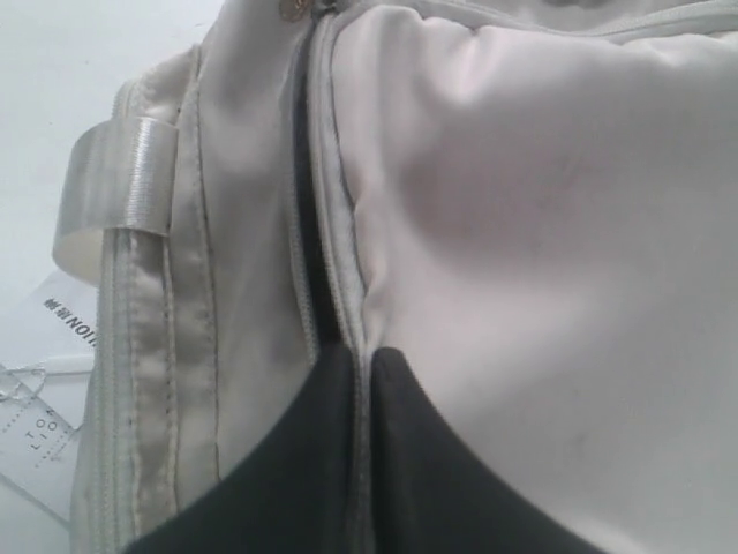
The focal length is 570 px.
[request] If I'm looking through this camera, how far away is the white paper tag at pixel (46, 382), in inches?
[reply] approx. 9.9 inches
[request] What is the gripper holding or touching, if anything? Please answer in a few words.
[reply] The zipper edge of the pale item
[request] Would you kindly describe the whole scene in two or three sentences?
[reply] A close-up view shows a pale grey or off-white bag-like item with zippers and stitched seams, lying on a white surface. A shiny ribbon-like loop is attached on the left, with white printed tags partly visible beside it. Two dark gripper fingers reach in from the bottom of the picture.
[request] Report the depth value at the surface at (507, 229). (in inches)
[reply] approx. 7.5 inches
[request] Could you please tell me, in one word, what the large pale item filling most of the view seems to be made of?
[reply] Fabric
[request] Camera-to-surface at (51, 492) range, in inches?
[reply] approx. 9.2 inches
